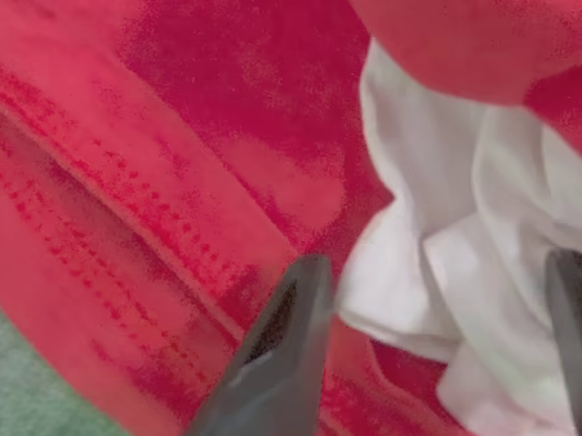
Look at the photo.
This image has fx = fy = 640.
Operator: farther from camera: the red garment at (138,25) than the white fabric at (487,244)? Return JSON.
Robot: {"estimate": true}
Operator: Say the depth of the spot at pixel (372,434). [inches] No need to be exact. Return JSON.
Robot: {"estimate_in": 5}
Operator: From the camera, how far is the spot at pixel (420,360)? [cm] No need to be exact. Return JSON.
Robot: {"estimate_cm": 12}
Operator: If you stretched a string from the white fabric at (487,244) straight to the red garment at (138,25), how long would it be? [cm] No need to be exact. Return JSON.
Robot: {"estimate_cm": 8}
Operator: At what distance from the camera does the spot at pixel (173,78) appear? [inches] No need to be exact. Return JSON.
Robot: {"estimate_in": 5}
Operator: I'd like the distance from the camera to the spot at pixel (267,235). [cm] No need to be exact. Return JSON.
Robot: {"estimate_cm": 13}
